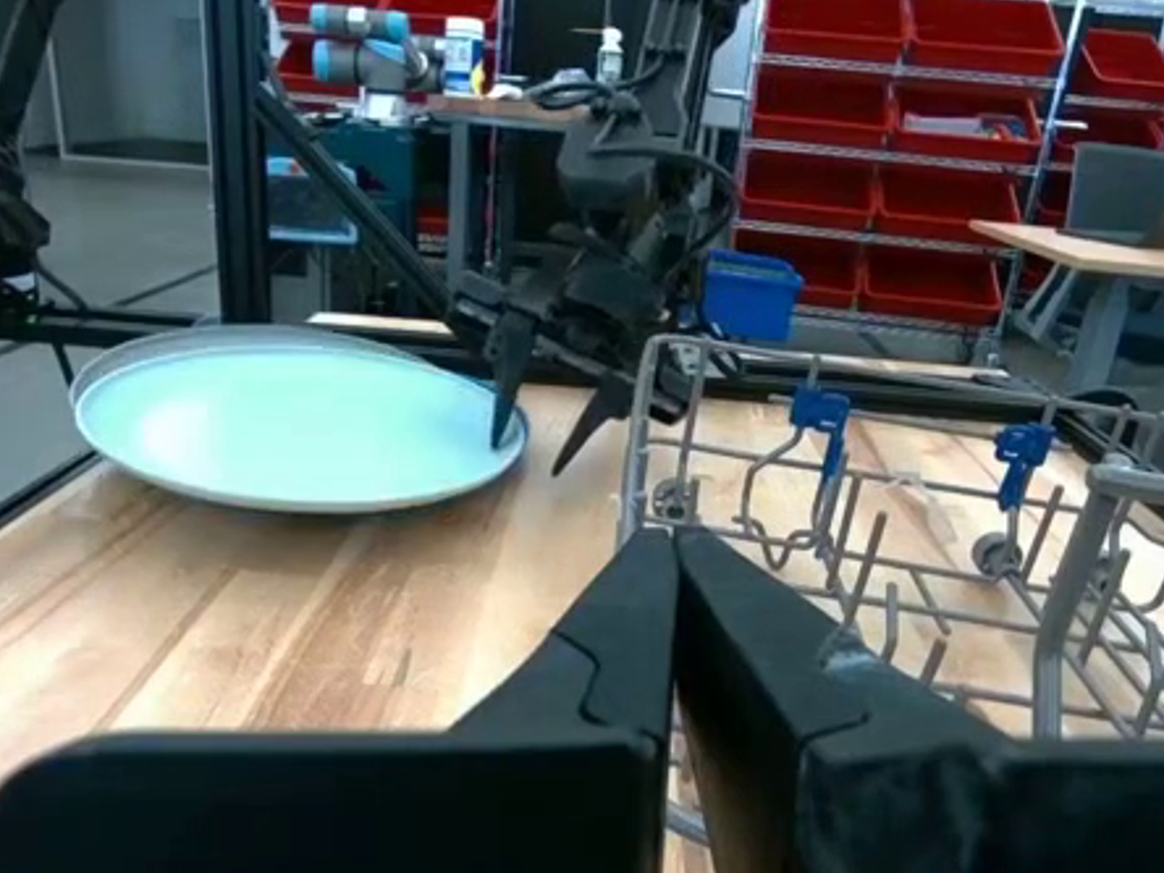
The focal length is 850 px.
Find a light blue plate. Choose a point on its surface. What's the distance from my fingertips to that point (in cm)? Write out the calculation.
Where the fingertips would meet: pixel (670, 555), depth ≈ 10.9 cm
Light blue plate: pixel (279, 418), depth ≈ 57.7 cm
Forward = object depth - fingertip depth = 57.7 - 10.9 = 46.8 cm
Right of the fingertips ≈ -22.2 cm
Down from the fingertips ≈ -1.4 cm
Straight-line distance = sqrt(forward^2 + right^2 + down^2) = sqrt(46.8^2 + (-22.2)^2 + (-1.4)^2) = 51.8 cm
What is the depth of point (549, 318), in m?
0.552
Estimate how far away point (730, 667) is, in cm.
7.5
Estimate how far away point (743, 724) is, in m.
0.073
